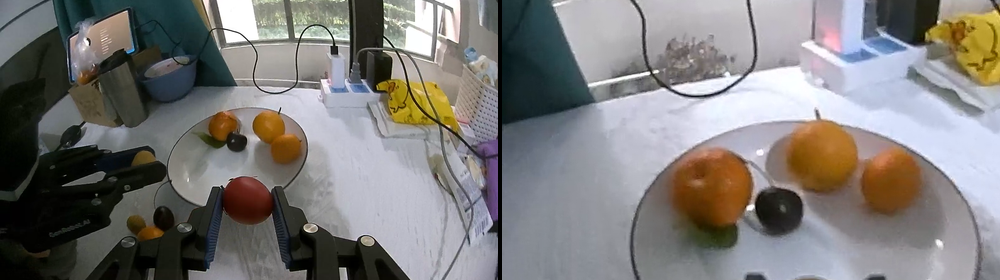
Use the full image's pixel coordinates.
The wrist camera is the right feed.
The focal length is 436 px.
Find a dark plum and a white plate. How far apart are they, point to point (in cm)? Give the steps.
Dark plum: at (778, 210), depth ≈ 22.3 cm
White plate: at (947, 249), depth ≈ 21.8 cm
Gap across the image ≈ 9.0 cm
Depth gap = 22.3 - 21.8 = 0.5 cm
Distance = √(gap across the image² + depth gap²) = √(9.0² + 0.5²) = 9.0 cm
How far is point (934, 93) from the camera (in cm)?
38.4
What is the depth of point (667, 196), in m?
0.225
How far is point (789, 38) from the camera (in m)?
1.884
